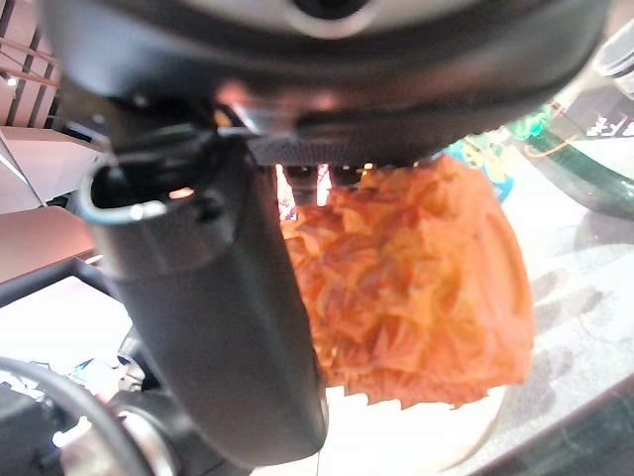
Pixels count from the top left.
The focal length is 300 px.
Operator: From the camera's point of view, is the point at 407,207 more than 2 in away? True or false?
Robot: True
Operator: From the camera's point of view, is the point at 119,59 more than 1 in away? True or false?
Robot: True
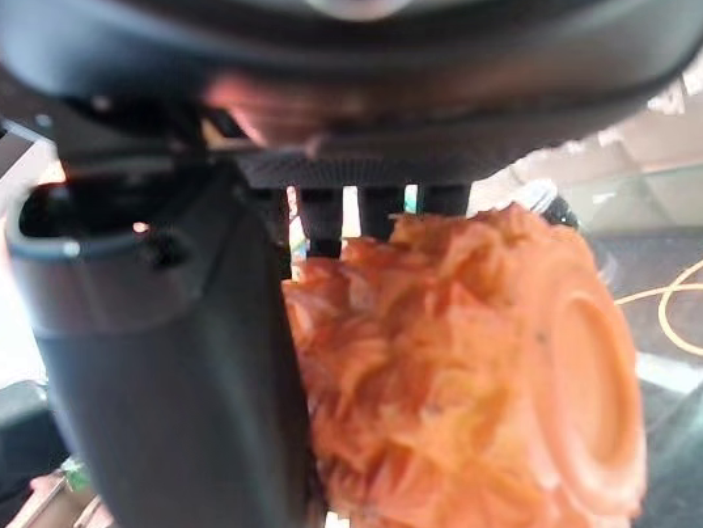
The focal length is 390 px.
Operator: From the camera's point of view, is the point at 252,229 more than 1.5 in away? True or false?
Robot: True
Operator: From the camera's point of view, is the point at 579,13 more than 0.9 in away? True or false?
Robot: True
